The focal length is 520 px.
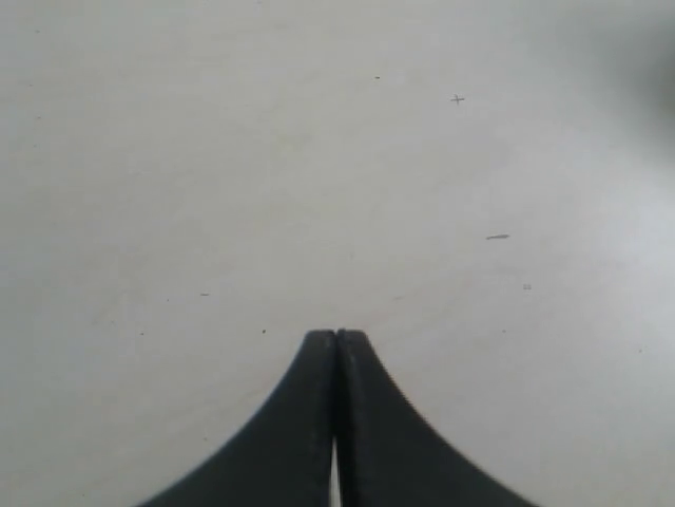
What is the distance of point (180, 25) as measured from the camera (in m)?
0.360

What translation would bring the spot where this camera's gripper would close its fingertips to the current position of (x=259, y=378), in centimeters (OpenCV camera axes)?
(-3.7, 3.8, 12.5)

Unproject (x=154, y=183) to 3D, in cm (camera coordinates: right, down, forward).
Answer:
(-10.2, -2.6, 29.3)

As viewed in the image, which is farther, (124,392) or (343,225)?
(343,225)

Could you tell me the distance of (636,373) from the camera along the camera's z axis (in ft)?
0.869

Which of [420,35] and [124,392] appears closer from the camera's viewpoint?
[124,392]

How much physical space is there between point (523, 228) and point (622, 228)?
6.1 centimetres

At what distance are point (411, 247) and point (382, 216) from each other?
0.083 feet

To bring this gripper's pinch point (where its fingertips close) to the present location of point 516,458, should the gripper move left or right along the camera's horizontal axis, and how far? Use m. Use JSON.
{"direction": "right", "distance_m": 0.080}

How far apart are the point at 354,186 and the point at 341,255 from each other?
47 mm

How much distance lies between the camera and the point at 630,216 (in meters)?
0.315

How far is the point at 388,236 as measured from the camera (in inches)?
11.45

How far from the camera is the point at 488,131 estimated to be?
1.113ft

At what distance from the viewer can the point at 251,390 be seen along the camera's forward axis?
24.1cm

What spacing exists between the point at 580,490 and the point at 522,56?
28.4 cm

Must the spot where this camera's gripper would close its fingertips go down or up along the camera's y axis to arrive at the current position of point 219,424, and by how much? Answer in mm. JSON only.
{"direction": "down", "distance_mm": 54}

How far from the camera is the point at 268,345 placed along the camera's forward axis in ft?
0.828

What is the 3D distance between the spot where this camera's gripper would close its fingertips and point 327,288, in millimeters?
151

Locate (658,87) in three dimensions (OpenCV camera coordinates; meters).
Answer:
(0.233, -0.103, 0.378)

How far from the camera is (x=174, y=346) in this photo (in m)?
0.248

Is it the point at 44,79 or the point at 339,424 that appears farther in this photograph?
the point at 44,79

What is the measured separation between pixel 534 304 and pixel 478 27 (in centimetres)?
22.2

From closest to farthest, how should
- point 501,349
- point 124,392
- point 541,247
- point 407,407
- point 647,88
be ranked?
point 407,407
point 124,392
point 501,349
point 541,247
point 647,88

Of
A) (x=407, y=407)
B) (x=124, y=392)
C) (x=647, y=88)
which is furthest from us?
(x=647, y=88)

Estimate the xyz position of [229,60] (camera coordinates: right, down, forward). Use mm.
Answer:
(-71, -113, 348)

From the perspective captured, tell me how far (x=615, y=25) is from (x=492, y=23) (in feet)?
0.332

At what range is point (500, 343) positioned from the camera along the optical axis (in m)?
0.265
